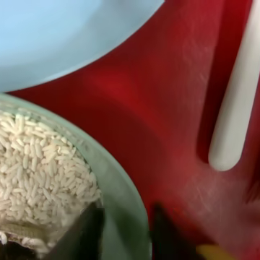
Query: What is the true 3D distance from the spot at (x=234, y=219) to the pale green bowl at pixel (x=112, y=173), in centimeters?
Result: 10.8 cm
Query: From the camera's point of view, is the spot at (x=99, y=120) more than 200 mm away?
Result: no
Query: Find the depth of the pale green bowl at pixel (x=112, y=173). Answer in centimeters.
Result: 9.5 cm
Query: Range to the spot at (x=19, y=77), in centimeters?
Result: 8.9 cm
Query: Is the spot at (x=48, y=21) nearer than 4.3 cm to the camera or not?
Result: no
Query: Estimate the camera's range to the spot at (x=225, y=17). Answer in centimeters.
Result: 11.8 cm
